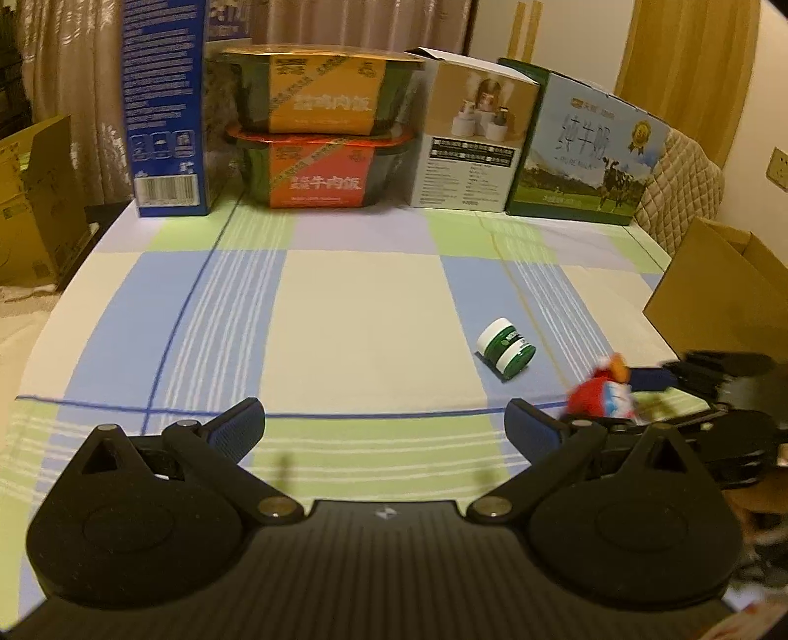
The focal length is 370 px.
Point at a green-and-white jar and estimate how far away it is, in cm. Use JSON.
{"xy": [505, 349], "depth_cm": 23.1}
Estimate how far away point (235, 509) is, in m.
0.060
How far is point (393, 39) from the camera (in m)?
0.981
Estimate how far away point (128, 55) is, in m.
0.210
